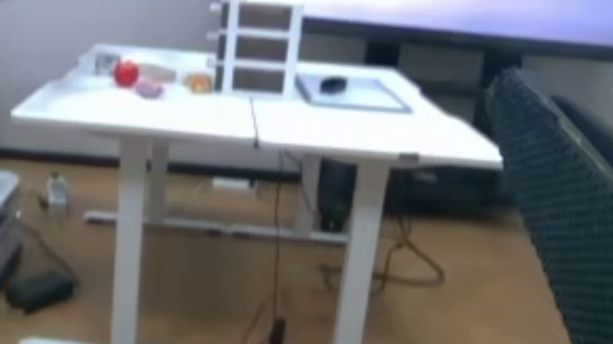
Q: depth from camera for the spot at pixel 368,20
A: 2.93 metres
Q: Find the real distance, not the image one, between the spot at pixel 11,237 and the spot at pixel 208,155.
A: 1.41 metres
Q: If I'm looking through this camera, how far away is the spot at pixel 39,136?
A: 3.30 metres
